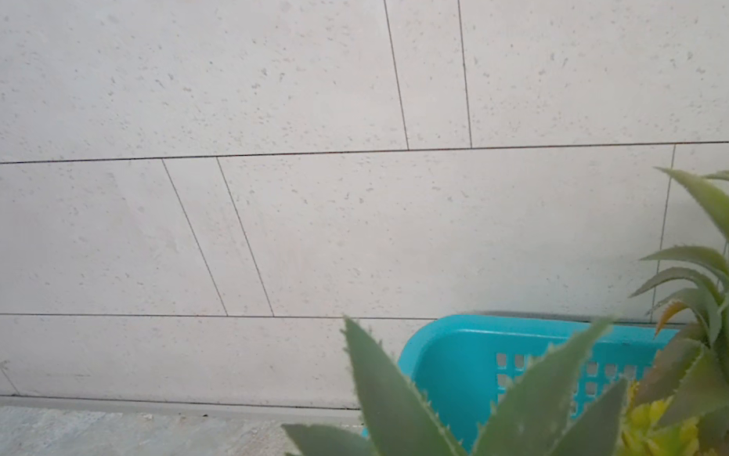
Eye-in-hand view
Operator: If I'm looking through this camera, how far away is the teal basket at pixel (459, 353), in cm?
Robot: Approximately 31.2 cm.
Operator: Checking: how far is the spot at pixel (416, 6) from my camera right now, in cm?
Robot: It's 26.6 cm away.
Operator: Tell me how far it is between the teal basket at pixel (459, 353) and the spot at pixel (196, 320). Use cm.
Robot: ~21.3 cm
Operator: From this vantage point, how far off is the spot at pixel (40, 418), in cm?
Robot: Roughly 51.2 cm from the viewpoint.
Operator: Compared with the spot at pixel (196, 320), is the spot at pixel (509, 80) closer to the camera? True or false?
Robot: true
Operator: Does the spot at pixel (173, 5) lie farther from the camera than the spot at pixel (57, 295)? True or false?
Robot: false
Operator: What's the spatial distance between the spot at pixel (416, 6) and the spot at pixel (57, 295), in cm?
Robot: Around 34.5 cm.
